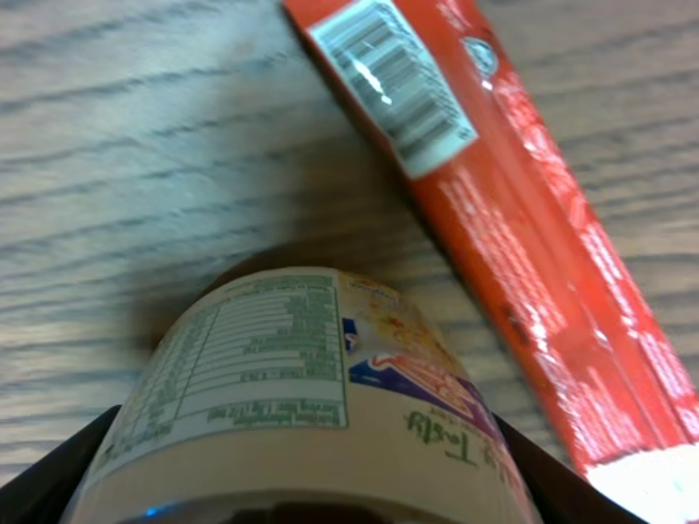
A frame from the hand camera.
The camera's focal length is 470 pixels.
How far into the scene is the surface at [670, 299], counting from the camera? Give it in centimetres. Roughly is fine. 12 cm
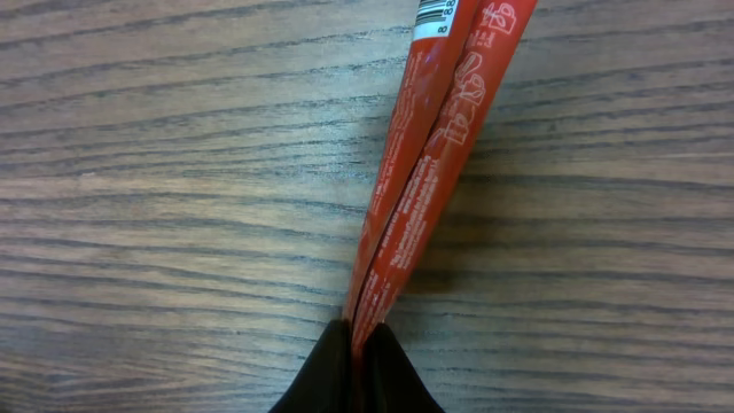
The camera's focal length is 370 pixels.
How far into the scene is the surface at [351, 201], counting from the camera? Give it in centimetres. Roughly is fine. 11 cm
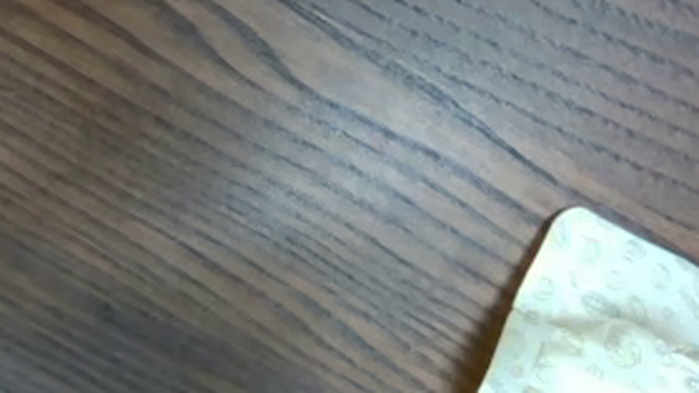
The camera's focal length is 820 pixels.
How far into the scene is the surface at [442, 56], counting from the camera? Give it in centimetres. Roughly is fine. 19 cm
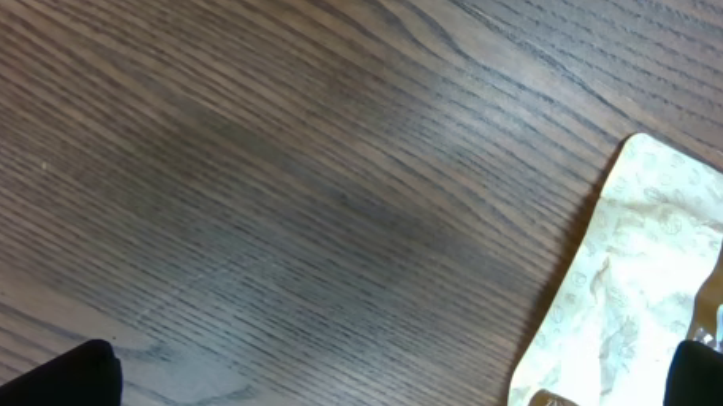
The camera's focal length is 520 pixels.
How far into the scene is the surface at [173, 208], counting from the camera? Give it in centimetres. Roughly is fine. 19 cm
